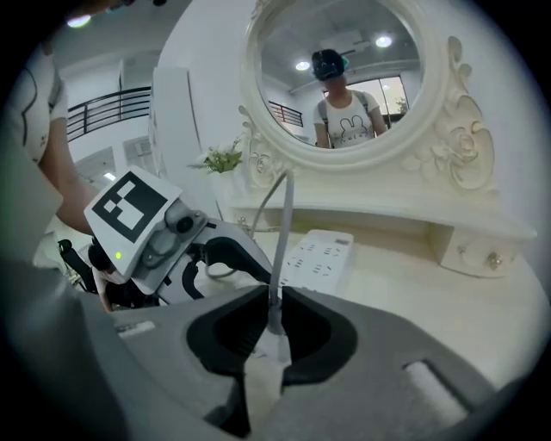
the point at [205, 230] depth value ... 6in
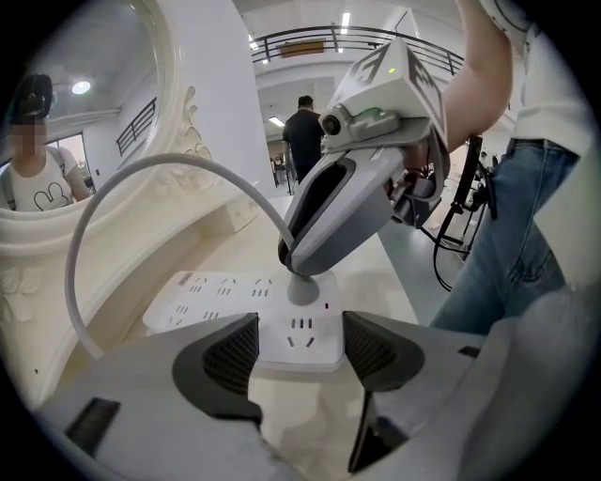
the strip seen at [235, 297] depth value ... 4in
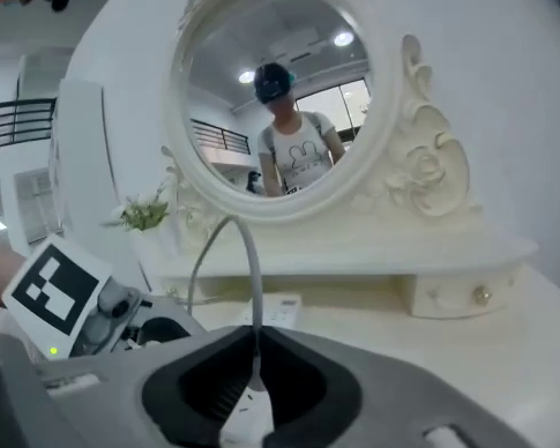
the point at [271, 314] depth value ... 9in
